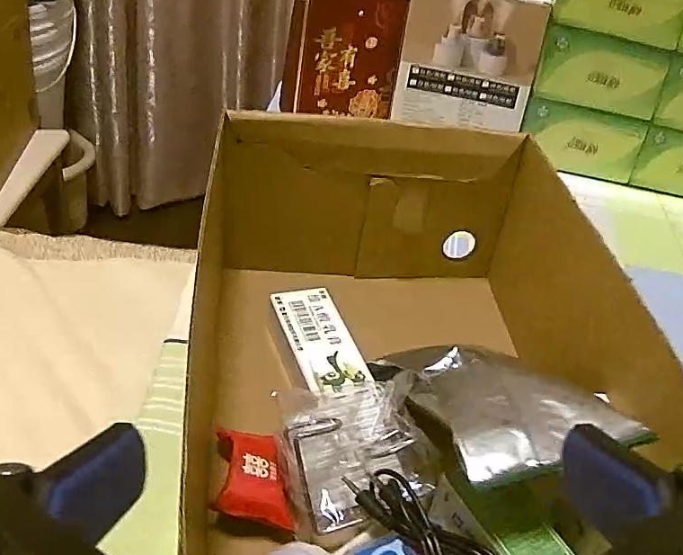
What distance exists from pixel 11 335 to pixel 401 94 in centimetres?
55.5

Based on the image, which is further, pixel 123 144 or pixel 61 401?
pixel 123 144

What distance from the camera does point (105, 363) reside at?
2.498ft

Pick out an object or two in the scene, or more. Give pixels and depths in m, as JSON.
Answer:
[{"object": "cardboard box", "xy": [603, 273], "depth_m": 0.350}, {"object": "silver pouch", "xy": [509, 416], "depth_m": 0.282}]

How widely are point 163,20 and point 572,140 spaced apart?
120.0 centimetres

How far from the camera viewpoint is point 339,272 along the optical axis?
1.651ft

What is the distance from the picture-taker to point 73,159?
4.975ft

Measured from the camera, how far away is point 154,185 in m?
1.787

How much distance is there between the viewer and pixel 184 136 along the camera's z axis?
1.737 m

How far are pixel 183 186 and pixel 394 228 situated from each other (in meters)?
1.443

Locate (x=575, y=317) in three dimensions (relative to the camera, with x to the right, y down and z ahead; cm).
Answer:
(13.7, 2.4, 38.0)

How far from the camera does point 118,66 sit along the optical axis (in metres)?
1.568

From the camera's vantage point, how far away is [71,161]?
4.975 feet

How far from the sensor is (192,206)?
1849mm

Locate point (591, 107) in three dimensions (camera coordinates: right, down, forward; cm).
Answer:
(25.0, -17.0, 62.9)

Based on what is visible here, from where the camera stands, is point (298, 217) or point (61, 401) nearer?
point (298, 217)

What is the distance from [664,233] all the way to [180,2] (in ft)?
4.274

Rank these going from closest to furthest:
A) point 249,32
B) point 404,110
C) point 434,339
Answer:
1. point 434,339
2. point 404,110
3. point 249,32
